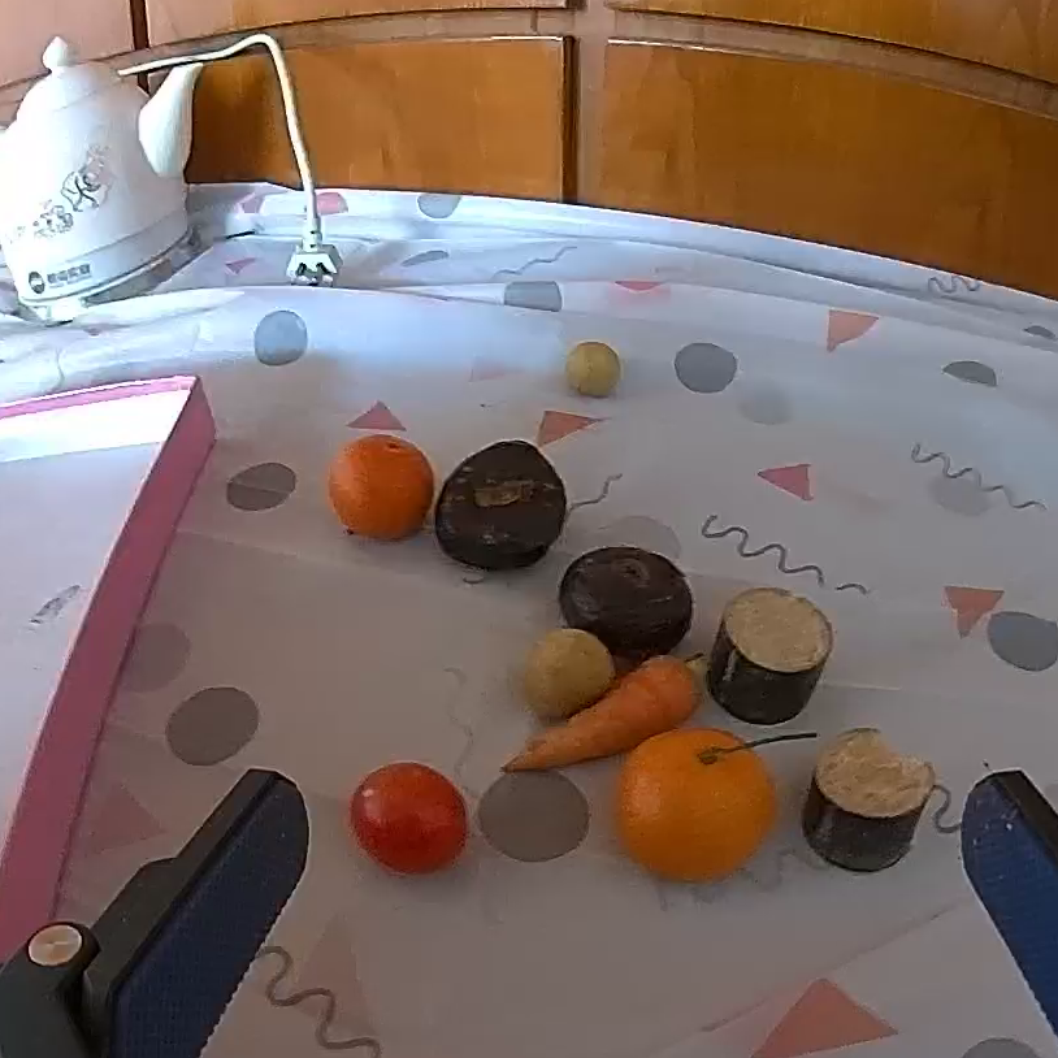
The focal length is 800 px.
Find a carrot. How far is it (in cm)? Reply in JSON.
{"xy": [660, 689], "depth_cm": 22.8}
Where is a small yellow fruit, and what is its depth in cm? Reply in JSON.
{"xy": [567, 672], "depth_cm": 23.0}
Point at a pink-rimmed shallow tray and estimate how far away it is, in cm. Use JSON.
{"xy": [3, 602], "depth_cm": 24.3}
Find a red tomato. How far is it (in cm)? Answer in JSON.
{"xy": [407, 812], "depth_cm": 18.4}
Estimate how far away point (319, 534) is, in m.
0.288
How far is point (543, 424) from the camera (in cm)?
35.7
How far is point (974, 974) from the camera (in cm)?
17.6
